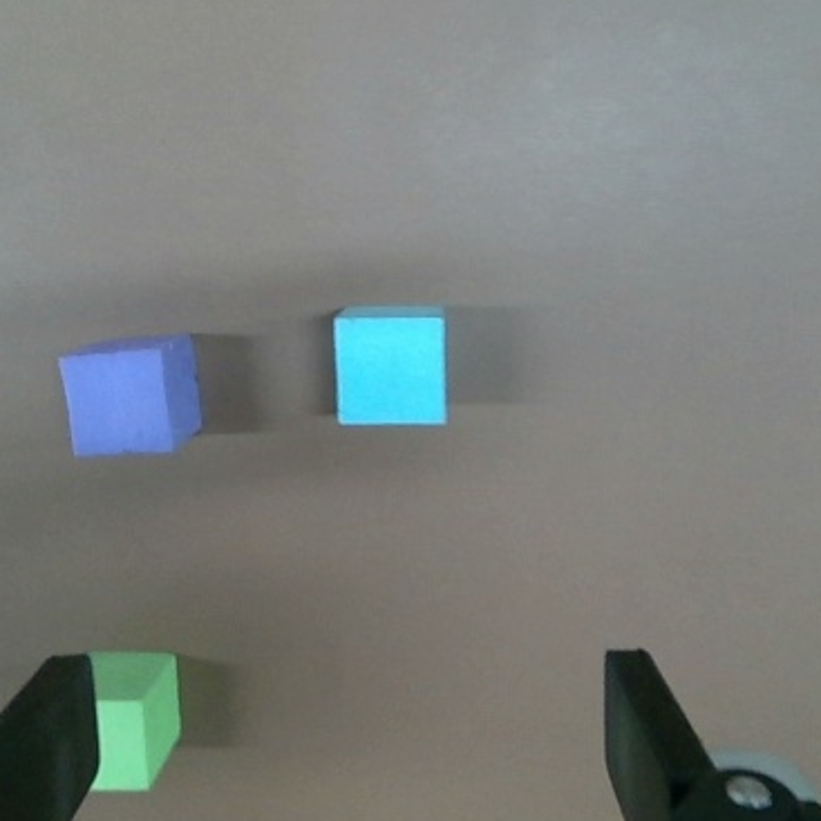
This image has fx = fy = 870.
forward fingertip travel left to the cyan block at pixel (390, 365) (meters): 0.311
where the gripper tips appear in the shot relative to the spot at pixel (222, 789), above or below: above
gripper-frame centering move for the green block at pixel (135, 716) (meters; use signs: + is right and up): [-0.150, -0.199]
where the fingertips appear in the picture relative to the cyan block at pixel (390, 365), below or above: below
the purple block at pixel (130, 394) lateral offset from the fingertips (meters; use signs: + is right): -0.141
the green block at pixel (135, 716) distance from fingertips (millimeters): 412
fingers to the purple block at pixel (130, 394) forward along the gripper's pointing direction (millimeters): 319
